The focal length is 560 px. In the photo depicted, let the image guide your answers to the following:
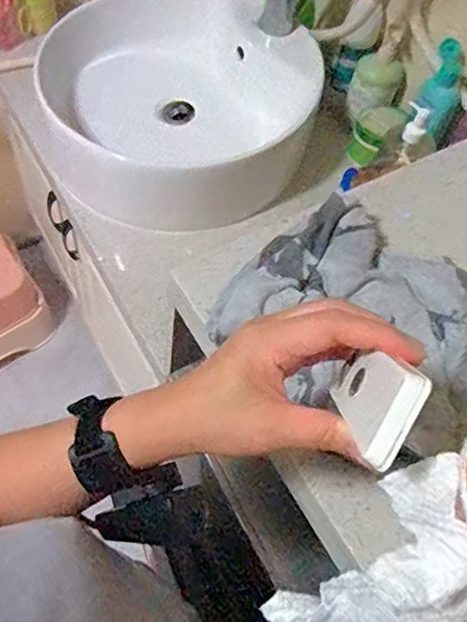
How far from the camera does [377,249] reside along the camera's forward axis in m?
0.549

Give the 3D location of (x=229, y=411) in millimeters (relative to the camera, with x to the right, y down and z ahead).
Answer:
(-4, 51, 302)

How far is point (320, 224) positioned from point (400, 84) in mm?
550

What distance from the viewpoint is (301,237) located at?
537 millimetres

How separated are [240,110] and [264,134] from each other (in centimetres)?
6.4

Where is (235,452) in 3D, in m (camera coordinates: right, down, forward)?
(-0.001, 0.073, 0.306)

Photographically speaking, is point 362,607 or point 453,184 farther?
point 453,184

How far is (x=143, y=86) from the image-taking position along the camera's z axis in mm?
965

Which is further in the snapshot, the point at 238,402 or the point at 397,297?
the point at 397,297

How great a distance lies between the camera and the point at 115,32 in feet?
3.091

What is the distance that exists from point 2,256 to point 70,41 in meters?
0.637

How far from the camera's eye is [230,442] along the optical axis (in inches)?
11.98

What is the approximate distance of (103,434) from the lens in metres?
0.333

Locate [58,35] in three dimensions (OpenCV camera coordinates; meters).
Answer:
(-0.310, -0.491, 0.916)

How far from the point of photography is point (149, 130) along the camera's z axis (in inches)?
38.00

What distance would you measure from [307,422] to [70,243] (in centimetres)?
86.7

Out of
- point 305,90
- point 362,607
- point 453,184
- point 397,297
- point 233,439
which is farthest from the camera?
point 305,90

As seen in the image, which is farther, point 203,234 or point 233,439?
point 203,234

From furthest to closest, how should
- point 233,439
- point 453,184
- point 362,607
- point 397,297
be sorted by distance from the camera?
point 453,184 → point 397,297 → point 233,439 → point 362,607

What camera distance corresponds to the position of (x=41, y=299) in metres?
1.416

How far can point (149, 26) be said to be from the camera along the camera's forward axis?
94.6cm

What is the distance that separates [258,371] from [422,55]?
0.813 meters

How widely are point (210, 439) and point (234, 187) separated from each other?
65.7 cm
